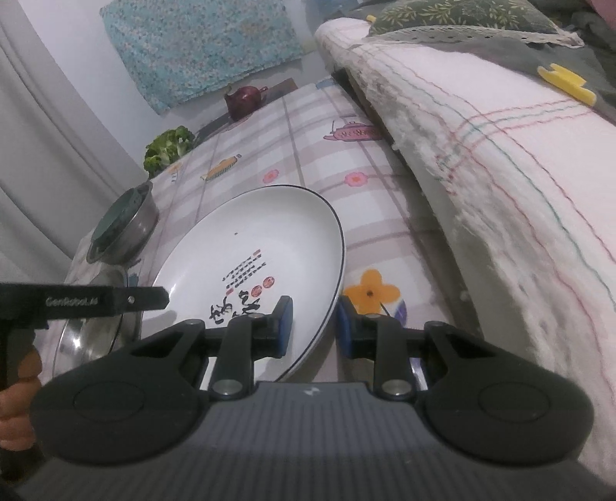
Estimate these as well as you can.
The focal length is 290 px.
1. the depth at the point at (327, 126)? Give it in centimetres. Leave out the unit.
34.9
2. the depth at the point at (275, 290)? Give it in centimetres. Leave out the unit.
18.0
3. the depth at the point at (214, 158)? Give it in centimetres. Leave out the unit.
45.8
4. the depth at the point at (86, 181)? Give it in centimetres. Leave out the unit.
141.8
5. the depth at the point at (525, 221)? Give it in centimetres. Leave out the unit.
10.1
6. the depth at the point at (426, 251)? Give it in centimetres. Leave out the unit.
19.2
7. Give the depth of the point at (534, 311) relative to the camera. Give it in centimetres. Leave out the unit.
8.3
